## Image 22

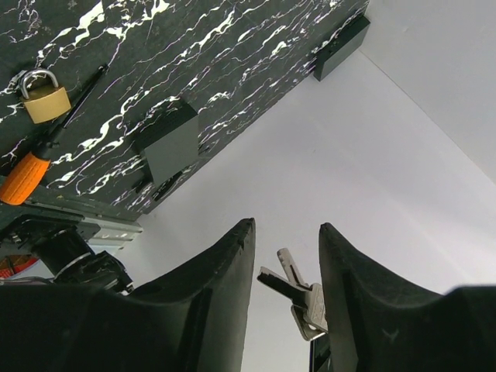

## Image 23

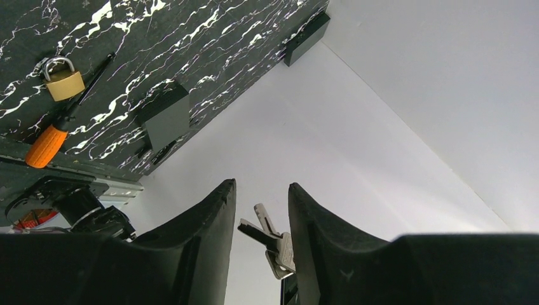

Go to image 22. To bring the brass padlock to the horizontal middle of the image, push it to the right.
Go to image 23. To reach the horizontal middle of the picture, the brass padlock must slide right.
